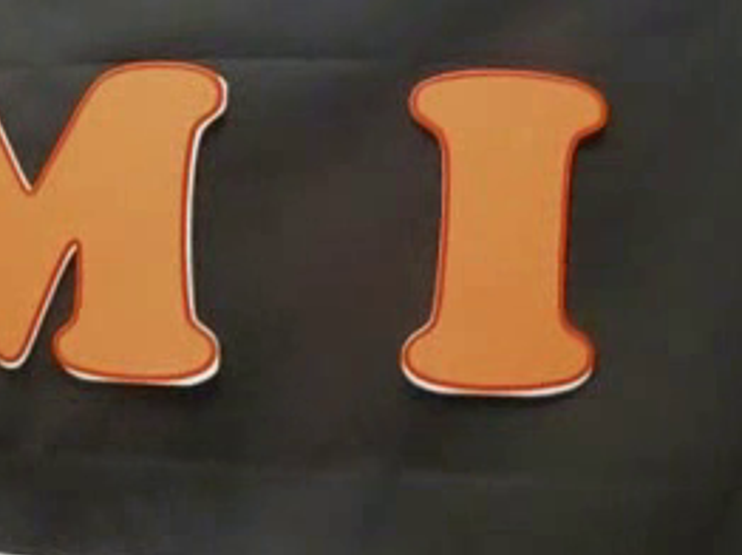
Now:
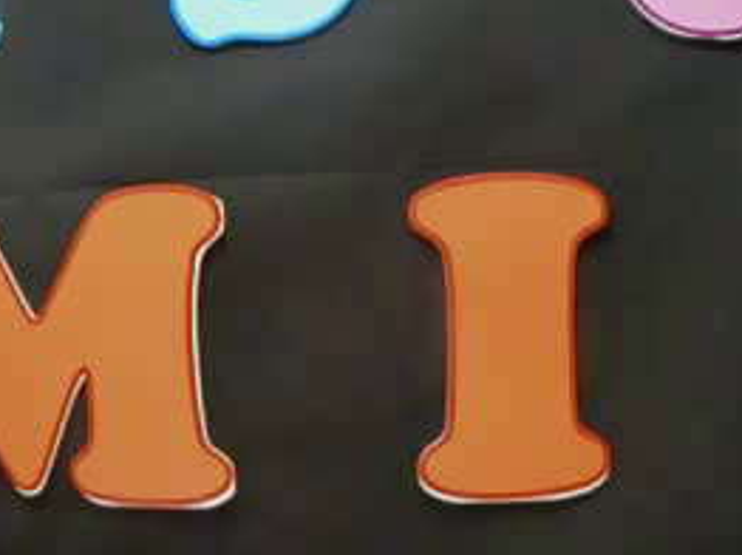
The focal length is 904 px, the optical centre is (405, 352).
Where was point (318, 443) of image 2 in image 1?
[304, 325]
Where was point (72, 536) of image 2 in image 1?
[50, 413]
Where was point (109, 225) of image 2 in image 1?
[110, 99]
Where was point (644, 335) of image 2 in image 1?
[633, 238]
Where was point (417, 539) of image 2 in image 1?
[397, 426]
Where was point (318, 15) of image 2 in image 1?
out of view
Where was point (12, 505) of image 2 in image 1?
out of view
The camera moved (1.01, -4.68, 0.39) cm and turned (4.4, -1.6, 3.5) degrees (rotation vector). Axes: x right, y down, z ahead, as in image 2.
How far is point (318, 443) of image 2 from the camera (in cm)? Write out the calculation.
Same point in image 1: (304, 325)
Lens distortion: too large to triangulate
Depth ~ 72.6 cm
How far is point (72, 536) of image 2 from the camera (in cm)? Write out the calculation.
Same point in image 1: (50, 413)
Lens distortion: too large to triangulate
Depth ~ 73.5 cm
